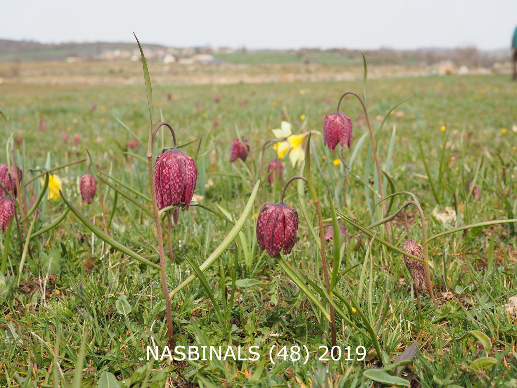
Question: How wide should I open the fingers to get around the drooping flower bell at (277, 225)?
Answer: ~2.7 centimeters.

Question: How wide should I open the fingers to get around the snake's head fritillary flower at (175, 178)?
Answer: ~2.7 centimeters.

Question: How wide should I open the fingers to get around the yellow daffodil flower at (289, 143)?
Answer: ~4.8 centimeters.

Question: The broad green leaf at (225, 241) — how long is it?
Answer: ~9.3 centimeters.

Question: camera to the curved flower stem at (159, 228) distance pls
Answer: ~38.1 centimeters.

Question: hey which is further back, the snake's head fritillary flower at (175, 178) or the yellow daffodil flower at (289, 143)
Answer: The yellow daffodil flower.

